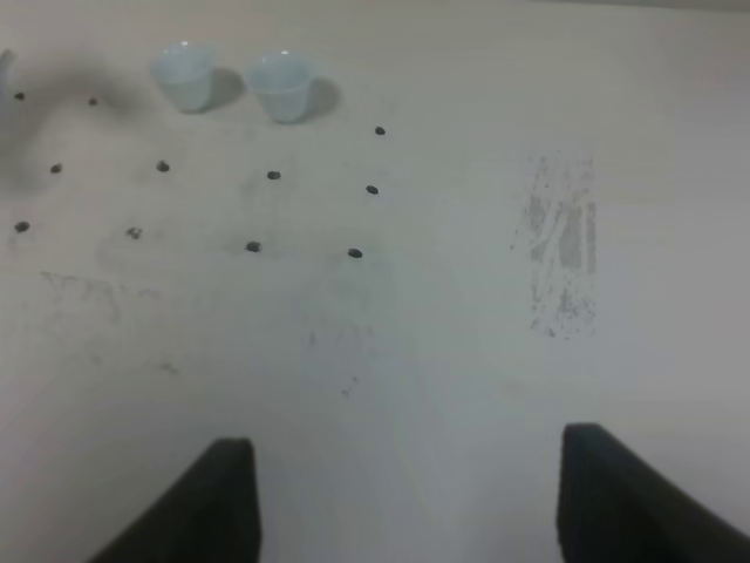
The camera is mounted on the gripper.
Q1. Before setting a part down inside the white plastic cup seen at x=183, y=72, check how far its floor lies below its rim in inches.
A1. 1.5 inches.

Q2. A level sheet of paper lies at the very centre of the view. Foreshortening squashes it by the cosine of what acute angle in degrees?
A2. 40 deg.

